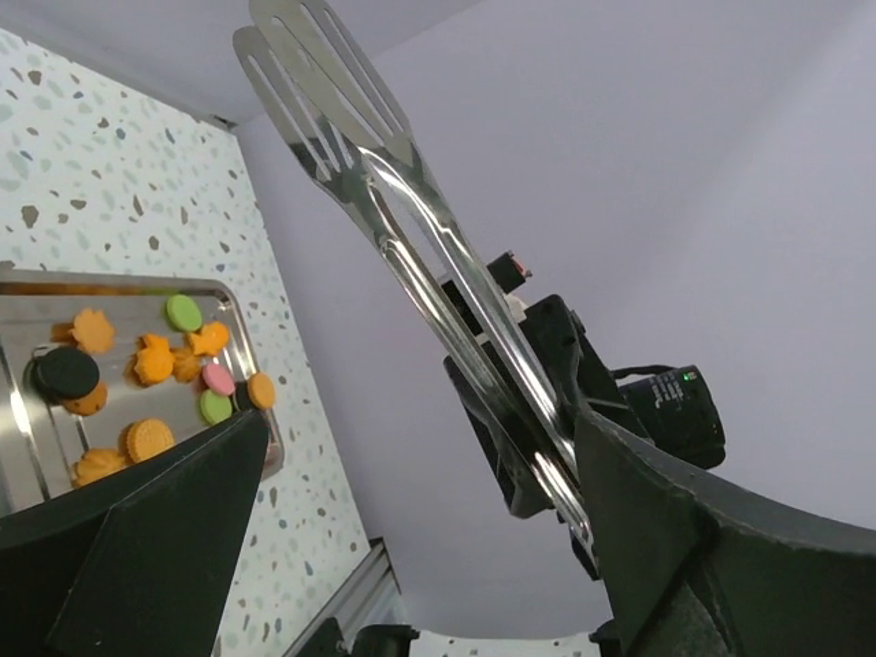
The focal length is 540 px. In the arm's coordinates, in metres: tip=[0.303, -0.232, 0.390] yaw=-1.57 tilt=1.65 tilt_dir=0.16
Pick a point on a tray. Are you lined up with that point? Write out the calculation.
Tray: at (44, 438)
Where the gripper would land if it went straight down: left of the image
Gap right in the image ≈ 0.068 m
Gap up in the image ≈ 0.185 m
Image right, in the arm's axes = (cos(yaw), sin(yaw)) = (cos(-1.57), sin(-1.57)) = (0.001, -1.000)
Image up, in the arm's axes = (-sin(yaw), cos(yaw)) = (1.000, 0.001)
Move = gap right × image right + gap up × image up = 0.068 × (0.001, -1.000) + 0.185 × (1.000, 0.001) = (0.185, -0.068) m
Goal = tip + move = (0.303, -0.232) + (0.185, -0.068) = (0.488, -0.300) m
Distance to move = √(0.185² + (-0.068)²) = 0.197 m
Lined up (within 0.02 m)? 0.197 ≥ 0.02, so no
